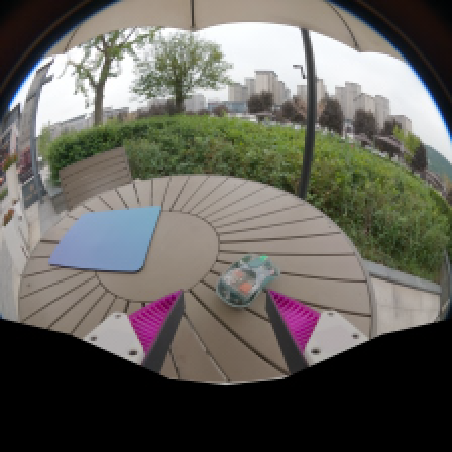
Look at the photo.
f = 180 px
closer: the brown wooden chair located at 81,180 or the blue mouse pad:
blue mouse pad
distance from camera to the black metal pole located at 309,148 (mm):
724
